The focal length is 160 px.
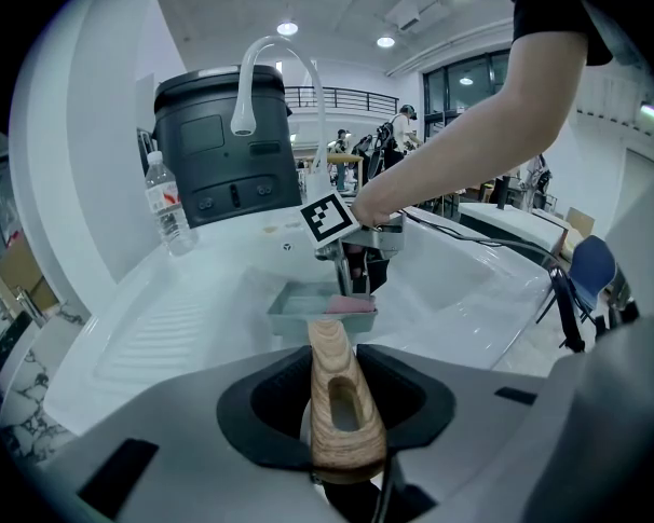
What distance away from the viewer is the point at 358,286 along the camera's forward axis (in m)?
0.220

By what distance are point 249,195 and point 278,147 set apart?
231 mm

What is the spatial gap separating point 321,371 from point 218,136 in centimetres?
74.5

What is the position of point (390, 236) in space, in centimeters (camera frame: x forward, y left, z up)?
(22.3, -9.1, 3.6)

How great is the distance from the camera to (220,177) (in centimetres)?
51.9

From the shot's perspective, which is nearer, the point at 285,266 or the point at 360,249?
the point at 360,249

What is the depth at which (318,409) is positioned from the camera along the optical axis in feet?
0.210

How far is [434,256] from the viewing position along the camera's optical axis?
292 mm

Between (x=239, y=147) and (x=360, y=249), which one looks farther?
(x=239, y=147)

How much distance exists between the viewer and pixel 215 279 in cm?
31.0

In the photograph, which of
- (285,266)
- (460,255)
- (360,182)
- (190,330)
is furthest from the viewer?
(360,182)

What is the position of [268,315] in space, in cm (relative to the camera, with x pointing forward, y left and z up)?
(22.0, 8.5, -7.7)

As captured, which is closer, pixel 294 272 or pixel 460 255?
pixel 460 255

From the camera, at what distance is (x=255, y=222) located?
15.65 inches

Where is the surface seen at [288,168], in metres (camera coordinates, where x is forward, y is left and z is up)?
(0.634, 0.165, 0.394)

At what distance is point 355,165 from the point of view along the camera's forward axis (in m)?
1.171

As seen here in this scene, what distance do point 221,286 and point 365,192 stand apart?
306 mm

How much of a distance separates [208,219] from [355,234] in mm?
630

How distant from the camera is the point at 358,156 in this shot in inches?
40.59

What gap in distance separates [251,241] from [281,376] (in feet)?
1.117

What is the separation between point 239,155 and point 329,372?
27.98 inches

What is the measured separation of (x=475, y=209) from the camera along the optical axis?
525 millimetres

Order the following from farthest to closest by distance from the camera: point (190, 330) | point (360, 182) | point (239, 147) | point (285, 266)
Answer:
point (360, 182) → point (239, 147) → point (285, 266) → point (190, 330)
